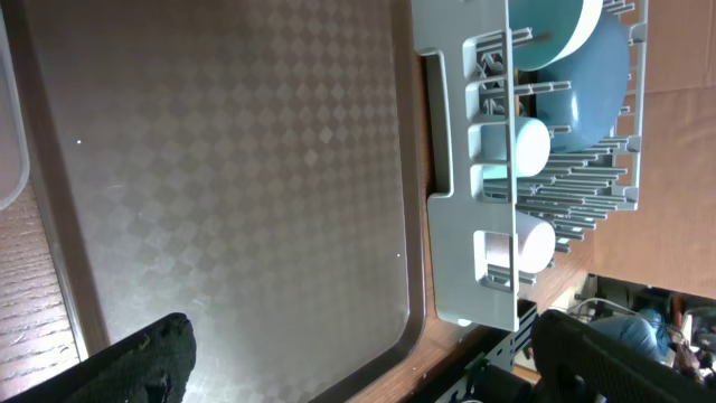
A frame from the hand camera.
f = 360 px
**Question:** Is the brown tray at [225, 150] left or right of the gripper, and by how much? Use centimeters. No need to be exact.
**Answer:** Close to 10 cm left.

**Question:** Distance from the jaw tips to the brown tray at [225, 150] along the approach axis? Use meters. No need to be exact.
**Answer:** Around 0.18 m to go.

